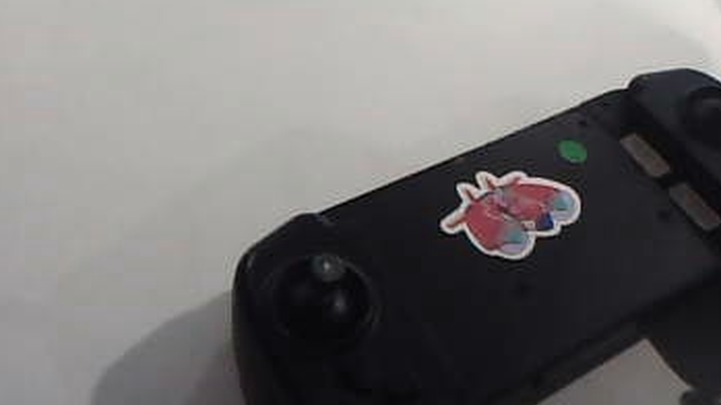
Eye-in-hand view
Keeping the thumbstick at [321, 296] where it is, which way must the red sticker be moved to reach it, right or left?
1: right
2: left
2
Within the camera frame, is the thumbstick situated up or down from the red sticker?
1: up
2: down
2
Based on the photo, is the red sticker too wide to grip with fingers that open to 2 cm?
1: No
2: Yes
2
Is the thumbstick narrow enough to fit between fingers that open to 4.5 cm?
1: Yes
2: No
1
